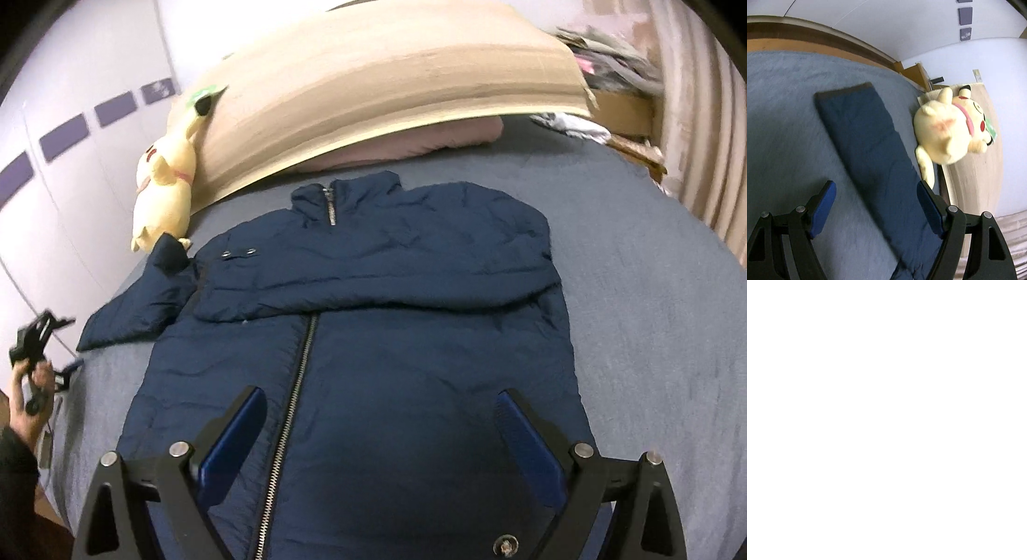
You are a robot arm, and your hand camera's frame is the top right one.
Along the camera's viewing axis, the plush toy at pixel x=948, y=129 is 308 mm out.
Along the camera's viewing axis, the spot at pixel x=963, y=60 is 1185 mm out.
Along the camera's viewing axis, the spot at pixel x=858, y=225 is 111 mm out.
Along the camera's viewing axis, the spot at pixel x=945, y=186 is 593 mm out.
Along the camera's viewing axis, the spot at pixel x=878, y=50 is 1209 mm out.
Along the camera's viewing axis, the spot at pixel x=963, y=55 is 1163 mm out.
